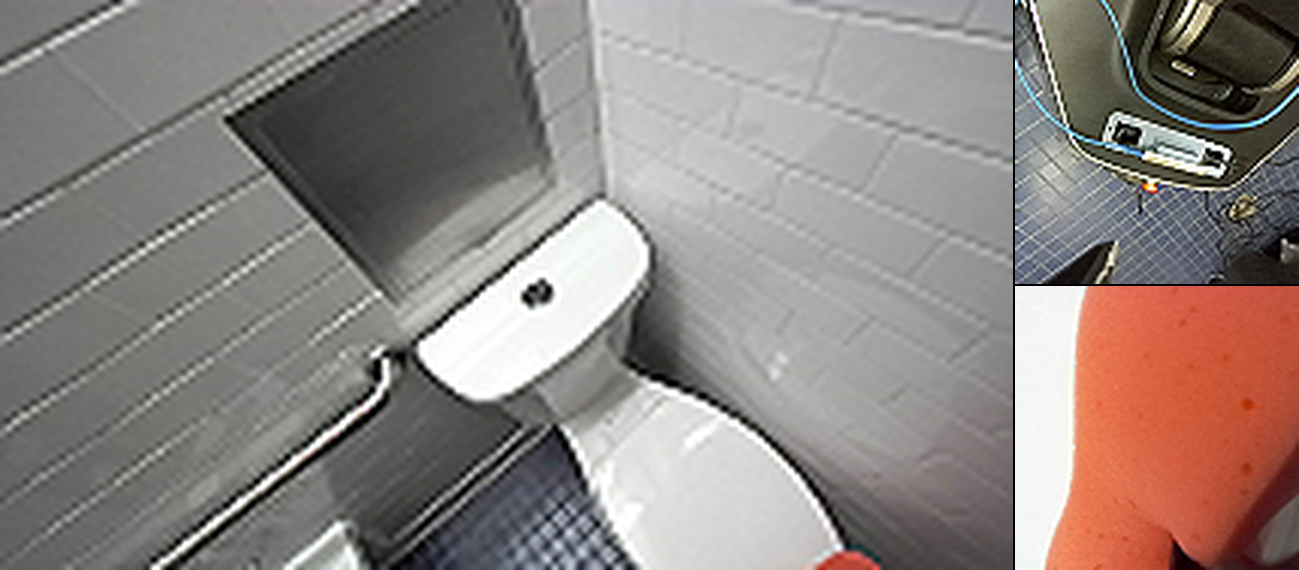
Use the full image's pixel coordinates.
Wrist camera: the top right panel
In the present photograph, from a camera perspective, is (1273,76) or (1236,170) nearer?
(1273,76)

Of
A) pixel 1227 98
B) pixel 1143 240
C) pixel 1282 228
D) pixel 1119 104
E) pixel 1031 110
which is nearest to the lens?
pixel 1119 104

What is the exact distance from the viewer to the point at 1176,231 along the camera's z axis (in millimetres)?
978

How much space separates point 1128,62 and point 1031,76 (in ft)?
1.296

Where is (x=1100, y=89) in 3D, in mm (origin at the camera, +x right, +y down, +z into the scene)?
(-76, -72, 371)

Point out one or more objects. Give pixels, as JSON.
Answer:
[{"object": "blue cable", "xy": [1146, 98]}]

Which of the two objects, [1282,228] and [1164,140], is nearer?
[1164,140]

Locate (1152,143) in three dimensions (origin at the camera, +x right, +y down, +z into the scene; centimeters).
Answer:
(-0.7, 0.2, 41.3)

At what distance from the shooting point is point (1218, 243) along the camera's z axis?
1074 mm

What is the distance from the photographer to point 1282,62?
353 millimetres

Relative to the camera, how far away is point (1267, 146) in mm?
504

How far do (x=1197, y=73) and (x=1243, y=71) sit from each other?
115 millimetres

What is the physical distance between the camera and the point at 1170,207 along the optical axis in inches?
36.51

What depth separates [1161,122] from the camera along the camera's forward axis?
16.36 inches

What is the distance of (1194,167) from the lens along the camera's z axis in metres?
0.418

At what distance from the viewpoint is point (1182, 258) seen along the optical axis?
104.2cm

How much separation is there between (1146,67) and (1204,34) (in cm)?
8.3

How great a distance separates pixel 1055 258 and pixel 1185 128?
674 millimetres
